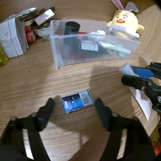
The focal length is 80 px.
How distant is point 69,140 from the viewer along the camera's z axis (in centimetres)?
8.9

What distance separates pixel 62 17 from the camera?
0.257m

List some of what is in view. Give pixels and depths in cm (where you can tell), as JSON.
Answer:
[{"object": "small blue box", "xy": [77, 101], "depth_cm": 12.0}, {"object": "black cylinder", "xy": [72, 28], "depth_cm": 10.2}, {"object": "metal bowl", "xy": [42, 31], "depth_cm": 20.3}, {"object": "dark bottle", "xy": [87, 46], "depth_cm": 14.2}, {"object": "yellow chick plush", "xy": [124, 27], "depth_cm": 23.9}, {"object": "clear plastic bin", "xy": [99, 57]}]

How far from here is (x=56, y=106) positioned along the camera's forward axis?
0.389 ft

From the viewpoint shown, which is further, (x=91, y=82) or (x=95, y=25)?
(x=95, y=25)

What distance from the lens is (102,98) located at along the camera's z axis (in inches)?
5.34

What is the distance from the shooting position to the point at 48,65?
0.169 metres

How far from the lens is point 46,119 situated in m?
0.076

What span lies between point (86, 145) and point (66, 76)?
5.37 inches

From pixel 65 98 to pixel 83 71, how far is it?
0.250 ft

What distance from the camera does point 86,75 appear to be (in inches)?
6.39

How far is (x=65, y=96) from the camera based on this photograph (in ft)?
0.428

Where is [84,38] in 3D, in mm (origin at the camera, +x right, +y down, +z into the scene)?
(9, -75, 122)

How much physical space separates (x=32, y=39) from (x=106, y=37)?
246mm

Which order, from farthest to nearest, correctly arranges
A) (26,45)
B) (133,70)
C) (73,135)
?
(26,45) → (133,70) → (73,135)

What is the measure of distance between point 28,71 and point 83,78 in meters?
0.135

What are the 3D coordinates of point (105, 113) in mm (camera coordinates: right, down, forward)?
(31, 39, 82)

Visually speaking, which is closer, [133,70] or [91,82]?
[133,70]
